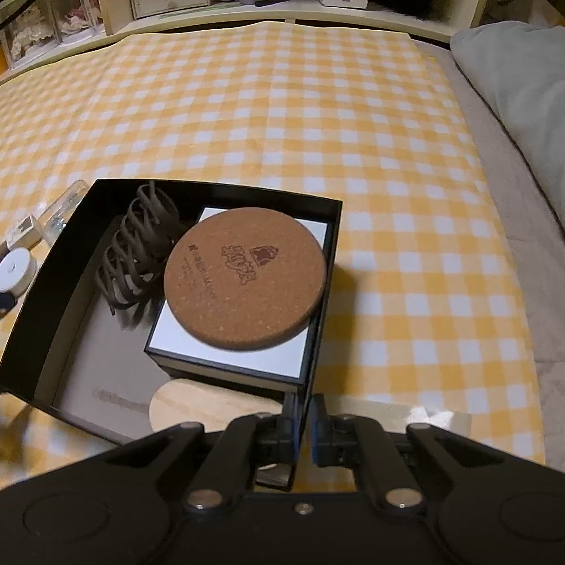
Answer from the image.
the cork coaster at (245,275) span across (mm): 94
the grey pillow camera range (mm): 280
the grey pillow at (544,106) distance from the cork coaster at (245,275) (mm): 412
